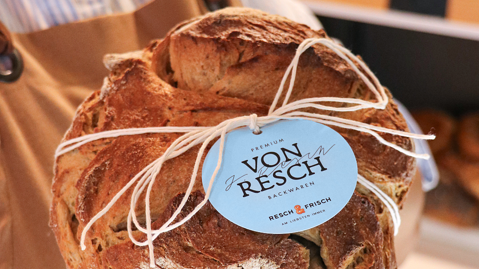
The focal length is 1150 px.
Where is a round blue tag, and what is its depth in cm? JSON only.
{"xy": [282, 176], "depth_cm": 56.5}
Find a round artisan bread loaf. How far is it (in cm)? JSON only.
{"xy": [213, 257], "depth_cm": 56.0}
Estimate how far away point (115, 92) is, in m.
0.612
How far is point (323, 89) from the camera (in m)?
0.609
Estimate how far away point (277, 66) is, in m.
0.605
